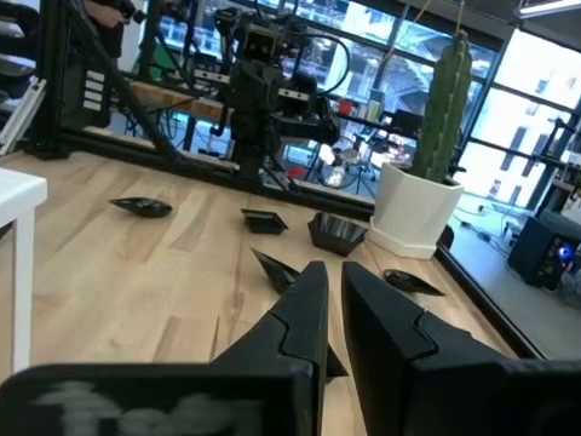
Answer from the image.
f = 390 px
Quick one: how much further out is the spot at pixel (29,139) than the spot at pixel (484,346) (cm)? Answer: 59.9 centimeters
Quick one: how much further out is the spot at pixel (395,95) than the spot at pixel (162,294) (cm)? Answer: 366.4 centimeters
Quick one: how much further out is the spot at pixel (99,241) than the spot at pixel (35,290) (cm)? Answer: 10.2 centimeters
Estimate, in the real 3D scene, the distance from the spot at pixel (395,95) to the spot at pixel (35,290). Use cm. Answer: 416.2 centimeters
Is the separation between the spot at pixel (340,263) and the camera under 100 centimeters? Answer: yes
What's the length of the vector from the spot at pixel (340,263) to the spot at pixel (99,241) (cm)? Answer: 31.9 centimeters
